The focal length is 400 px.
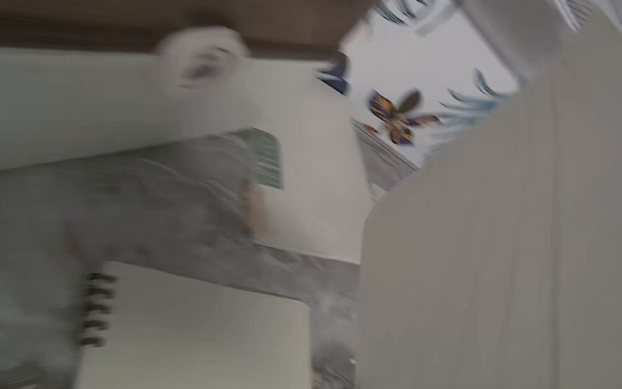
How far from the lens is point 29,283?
26.8cm

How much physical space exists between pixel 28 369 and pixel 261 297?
0.547ft

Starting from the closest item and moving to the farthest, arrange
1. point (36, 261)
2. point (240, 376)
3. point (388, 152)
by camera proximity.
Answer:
point (36, 261), point (240, 376), point (388, 152)

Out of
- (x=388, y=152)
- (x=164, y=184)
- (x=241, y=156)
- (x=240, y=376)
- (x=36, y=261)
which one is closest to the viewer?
(x=36, y=261)

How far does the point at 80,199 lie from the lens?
1.013 feet

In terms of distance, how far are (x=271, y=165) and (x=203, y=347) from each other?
19.5 centimetres

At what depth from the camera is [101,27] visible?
0.662 feet

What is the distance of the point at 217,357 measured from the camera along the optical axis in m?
0.32

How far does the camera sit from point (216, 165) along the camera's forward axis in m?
0.40

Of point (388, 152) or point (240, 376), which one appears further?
point (388, 152)

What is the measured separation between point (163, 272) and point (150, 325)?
39mm

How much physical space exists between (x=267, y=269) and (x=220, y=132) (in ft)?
0.46

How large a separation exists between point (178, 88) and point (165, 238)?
0.413ft

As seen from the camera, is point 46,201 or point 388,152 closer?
point 46,201

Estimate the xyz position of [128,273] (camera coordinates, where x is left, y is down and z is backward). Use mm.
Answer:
(128, 53, -308)

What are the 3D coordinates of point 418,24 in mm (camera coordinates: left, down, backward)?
(-149, -215, -522)

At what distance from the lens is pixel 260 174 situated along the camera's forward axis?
43.3 centimetres

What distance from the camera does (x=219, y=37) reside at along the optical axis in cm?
23.4

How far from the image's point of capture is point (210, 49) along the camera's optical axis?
0.24 metres

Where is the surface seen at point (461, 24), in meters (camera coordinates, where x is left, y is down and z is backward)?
(-0.206, -0.217, -0.516)

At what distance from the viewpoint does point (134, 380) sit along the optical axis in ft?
0.92

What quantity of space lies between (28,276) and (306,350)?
0.22 meters

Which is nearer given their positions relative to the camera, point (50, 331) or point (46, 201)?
point (50, 331)
